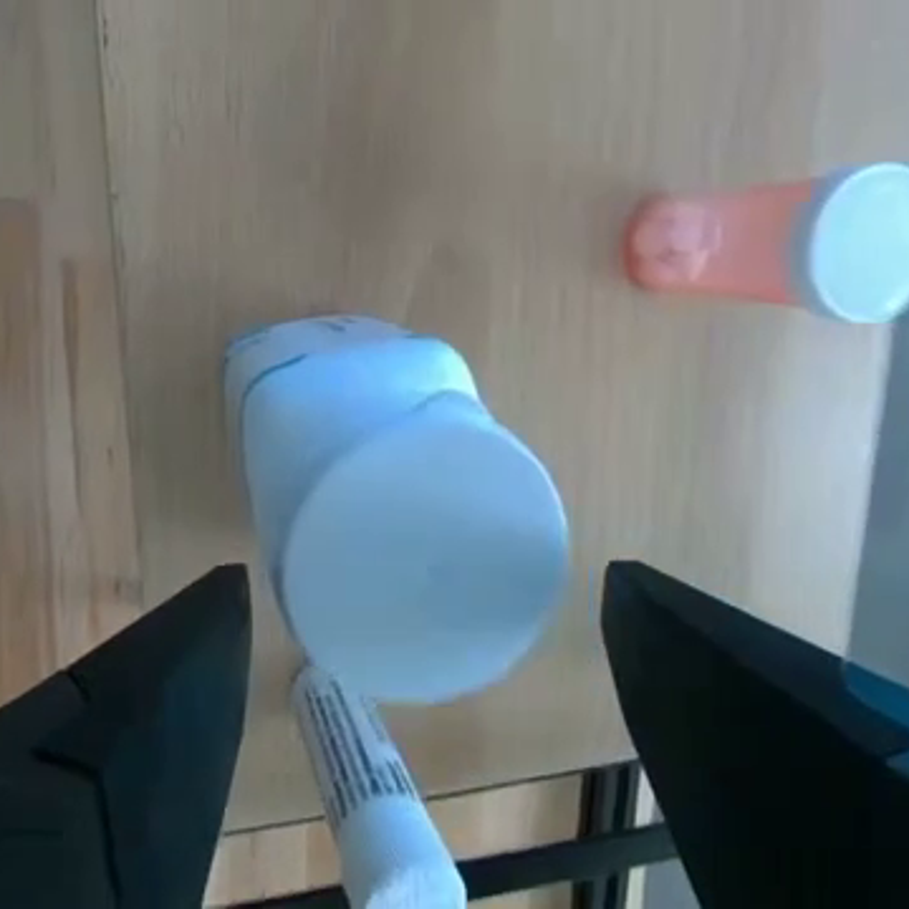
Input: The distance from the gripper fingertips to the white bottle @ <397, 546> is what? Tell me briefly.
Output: Right now, the white bottle @ <397, 546> is 1.3 cm from the gripper tips.
